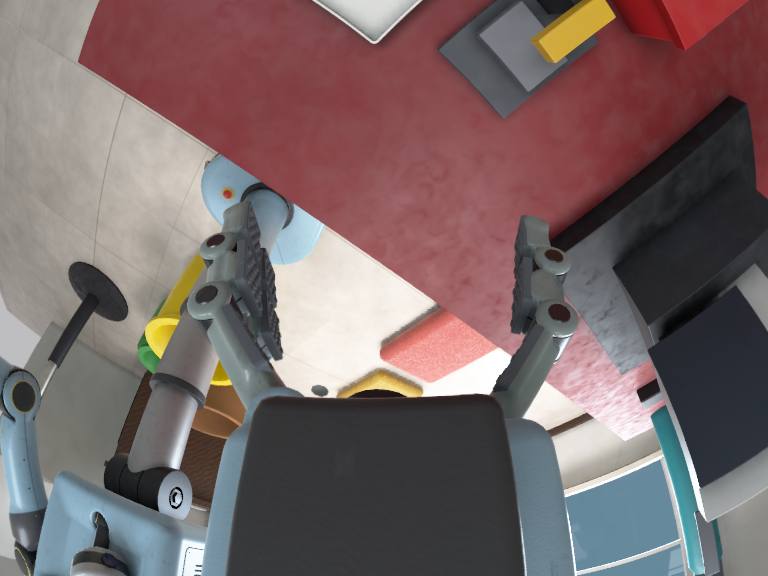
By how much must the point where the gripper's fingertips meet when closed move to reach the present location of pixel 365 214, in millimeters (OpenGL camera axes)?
(-30, 83, -323)

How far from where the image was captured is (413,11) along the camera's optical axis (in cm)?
27.1

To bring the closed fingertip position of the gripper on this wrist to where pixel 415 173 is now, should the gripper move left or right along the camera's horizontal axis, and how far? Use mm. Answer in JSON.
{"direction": "right", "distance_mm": 40}

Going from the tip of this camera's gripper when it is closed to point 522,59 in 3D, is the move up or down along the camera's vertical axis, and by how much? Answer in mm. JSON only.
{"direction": "up", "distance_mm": 232}

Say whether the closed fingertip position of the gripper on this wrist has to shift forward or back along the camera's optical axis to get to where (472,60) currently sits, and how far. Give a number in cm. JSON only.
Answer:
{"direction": "forward", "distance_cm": 15.8}

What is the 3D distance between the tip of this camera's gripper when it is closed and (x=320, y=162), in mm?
315

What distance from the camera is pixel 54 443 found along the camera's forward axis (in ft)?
5.025

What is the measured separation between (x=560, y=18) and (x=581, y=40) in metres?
0.029

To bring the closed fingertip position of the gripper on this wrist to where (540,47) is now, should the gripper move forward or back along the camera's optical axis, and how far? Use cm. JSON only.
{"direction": "forward", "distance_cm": 7.0}

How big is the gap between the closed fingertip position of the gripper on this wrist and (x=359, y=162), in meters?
0.304

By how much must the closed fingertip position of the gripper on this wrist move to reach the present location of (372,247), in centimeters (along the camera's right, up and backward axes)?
(-2.1, 3.9, -36.5)

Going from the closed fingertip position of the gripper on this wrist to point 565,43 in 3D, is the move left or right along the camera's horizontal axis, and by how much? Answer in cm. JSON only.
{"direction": "right", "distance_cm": 16.2}

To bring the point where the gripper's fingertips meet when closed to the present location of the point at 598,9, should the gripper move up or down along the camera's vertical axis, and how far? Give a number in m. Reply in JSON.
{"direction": "up", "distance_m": 0.229}

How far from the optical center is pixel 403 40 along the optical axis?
0.975 feet

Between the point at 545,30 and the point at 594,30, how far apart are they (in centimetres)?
5.0

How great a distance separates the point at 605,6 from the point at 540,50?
3.46 inches

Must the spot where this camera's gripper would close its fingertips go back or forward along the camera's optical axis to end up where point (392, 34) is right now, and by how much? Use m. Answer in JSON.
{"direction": "forward", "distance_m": 0.149}

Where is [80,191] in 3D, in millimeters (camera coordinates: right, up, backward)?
(-1674, 532, -1170)

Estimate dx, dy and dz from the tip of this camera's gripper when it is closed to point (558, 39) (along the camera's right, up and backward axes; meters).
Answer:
(0.154, 0.198, -0.056)

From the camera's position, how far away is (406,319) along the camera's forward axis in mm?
1812
